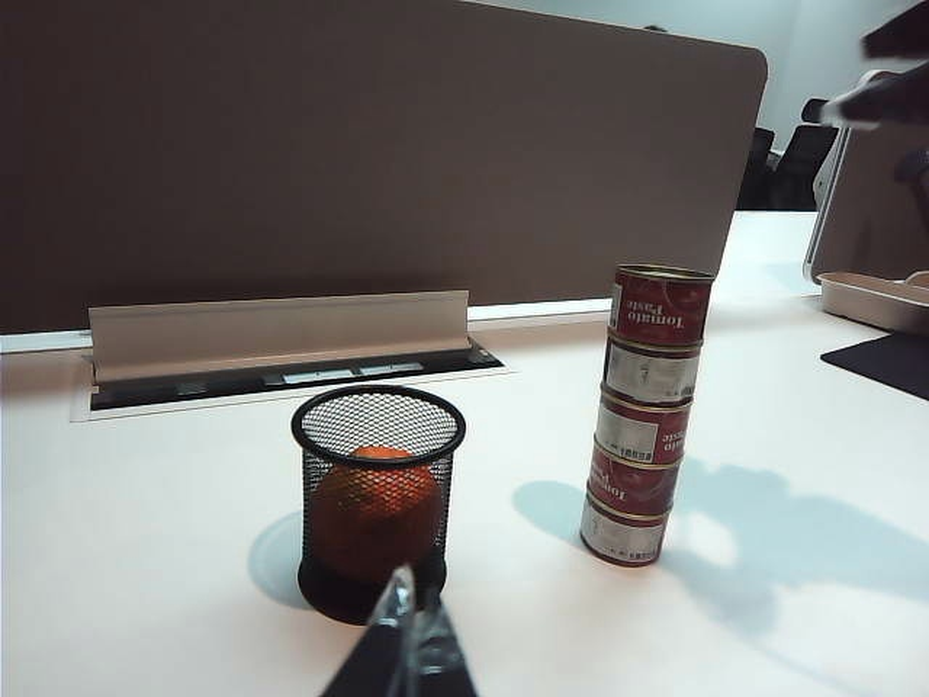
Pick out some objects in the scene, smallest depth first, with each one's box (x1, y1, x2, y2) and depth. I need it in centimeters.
black mesh pen holder: [292, 385, 464, 624], 31.2 cm
orange fruit: [309, 446, 443, 584], 32.7 cm
tomato paste can: [610, 264, 714, 346], 35.1 cm
tomato paste can: [604, 331, 700, 405], 36.3 cm
tomato paste can: [595, 385, 691, 465], 37.4 cm
tomato paste can: [588, 443, 681, 515], 38.7 cm
tomato paste can: [581, 491, 669, 566], 39.9 cm
dark desk divider panel: [0, 0, 765, 333], 59.2 cm
black mat: [822, 334, 929, 399], 81.6 cm
beige tray: [819, 272, 929, 335], 93.2 cm
dark desk divider panel: [804, 123, 929, 280], 104.3 cm

